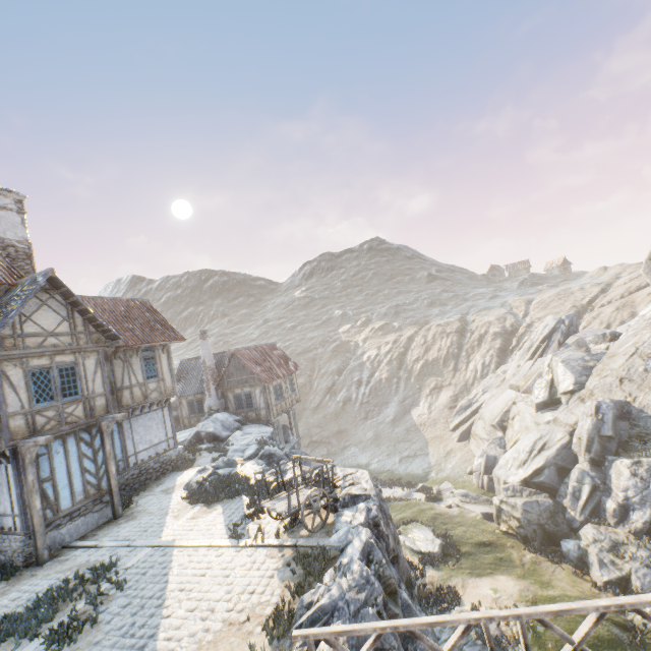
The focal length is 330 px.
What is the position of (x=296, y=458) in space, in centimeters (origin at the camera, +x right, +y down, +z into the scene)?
(-101, 465, 1139)

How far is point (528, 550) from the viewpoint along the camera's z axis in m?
18.6

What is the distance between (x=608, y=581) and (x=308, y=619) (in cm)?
1694

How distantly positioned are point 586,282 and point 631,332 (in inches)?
1686

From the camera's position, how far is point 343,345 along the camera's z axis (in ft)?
223

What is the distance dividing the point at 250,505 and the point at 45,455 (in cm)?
755

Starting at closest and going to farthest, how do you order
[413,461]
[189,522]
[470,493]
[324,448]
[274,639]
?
[274,639] < [189,522] < [470,493] < [413,461] < [324,448]

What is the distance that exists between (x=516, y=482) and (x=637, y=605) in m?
21.3

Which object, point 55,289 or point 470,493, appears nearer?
point 55,289

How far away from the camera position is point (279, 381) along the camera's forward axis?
2788 centimetres

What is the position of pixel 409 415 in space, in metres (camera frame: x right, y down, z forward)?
(11.17, 11.98, 43.31)

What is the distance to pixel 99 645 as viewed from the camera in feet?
22.9

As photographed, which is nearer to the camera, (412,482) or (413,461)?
(412,482)

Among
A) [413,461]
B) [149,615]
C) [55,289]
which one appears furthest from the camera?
[413,461]

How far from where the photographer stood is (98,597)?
8.53 metres

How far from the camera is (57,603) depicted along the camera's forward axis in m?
8.60

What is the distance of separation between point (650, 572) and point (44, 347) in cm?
2696

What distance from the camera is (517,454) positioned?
24.4 meters

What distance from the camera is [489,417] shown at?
108 feet

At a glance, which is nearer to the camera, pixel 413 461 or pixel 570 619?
pixel 570 619

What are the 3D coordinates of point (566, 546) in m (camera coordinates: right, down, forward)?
(12.81, 11.78, 17.33)

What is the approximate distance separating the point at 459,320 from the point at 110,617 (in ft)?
203

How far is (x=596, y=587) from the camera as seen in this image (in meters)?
15.1
